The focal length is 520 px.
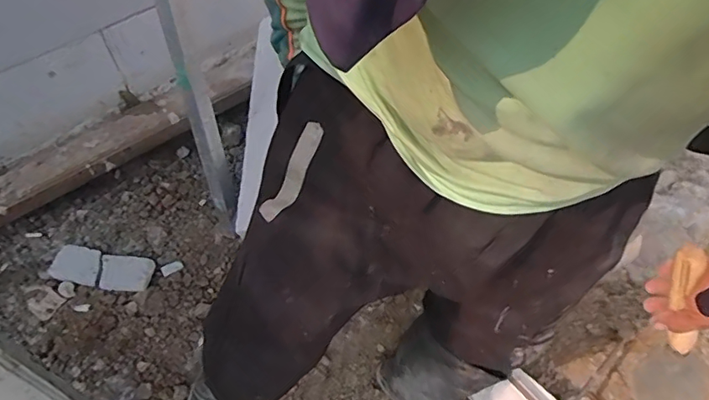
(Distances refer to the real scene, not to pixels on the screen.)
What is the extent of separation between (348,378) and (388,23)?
39.04 inches

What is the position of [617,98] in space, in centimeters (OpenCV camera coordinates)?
(13.6, -5.2, 26.9)

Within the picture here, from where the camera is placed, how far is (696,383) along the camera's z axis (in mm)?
627

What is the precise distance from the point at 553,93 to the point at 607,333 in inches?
43.01

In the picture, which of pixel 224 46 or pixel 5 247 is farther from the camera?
pixel 224 46

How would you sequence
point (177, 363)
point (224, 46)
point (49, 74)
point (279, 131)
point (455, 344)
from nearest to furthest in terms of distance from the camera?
1. point (279, 131)
2. point (455, 344)
3. point (177, 363)
4. point (49, 74)
5. point (224, 46)

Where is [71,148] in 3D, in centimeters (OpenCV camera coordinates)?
(-63.3, -11.5, 115.1)

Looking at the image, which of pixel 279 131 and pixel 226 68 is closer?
pixel 279 131

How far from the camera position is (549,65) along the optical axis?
0.27 meters

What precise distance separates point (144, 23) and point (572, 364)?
1.26m

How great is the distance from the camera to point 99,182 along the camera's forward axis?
1245 millimetres

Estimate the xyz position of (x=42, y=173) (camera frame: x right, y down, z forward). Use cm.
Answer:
(-67.3, -5.7, 110.8)

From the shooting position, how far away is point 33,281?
1.08 metres

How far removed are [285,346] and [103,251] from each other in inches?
29.57

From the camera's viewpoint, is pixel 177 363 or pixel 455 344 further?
pixel 177 363

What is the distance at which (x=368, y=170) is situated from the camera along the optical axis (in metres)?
0.46

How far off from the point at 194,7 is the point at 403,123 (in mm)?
1010

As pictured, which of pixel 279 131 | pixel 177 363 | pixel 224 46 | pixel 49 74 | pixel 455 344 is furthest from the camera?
pixel 224 46

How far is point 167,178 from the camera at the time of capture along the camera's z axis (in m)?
1.31

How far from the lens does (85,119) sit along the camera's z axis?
1.24 meters

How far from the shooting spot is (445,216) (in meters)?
0.47

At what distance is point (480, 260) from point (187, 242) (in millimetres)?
828

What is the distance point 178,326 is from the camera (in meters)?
1.06
